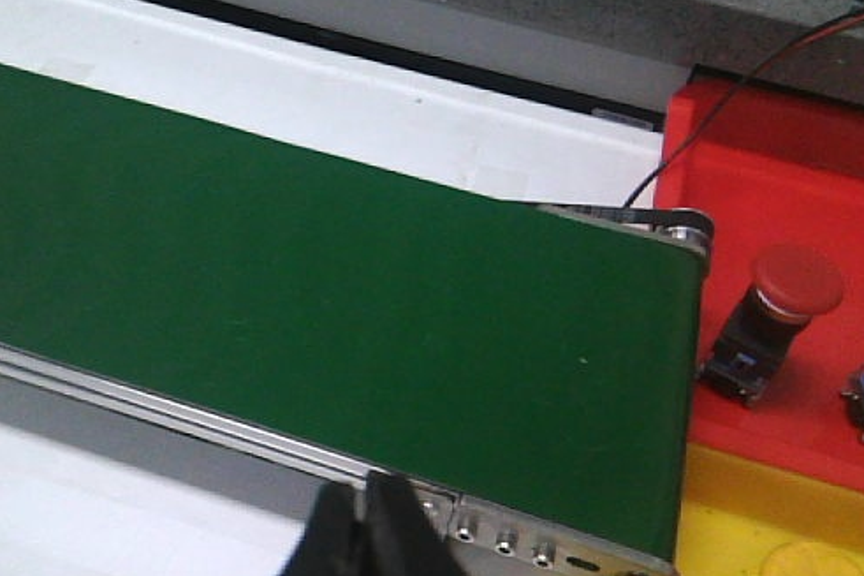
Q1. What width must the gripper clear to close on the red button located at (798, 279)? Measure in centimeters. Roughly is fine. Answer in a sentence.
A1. It measures about 4cm.

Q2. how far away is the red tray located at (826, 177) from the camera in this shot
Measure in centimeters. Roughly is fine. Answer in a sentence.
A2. It's about 52cm away.

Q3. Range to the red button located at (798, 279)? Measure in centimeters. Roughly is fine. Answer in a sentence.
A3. The red button located at (798, 279) sits about 37cm away.

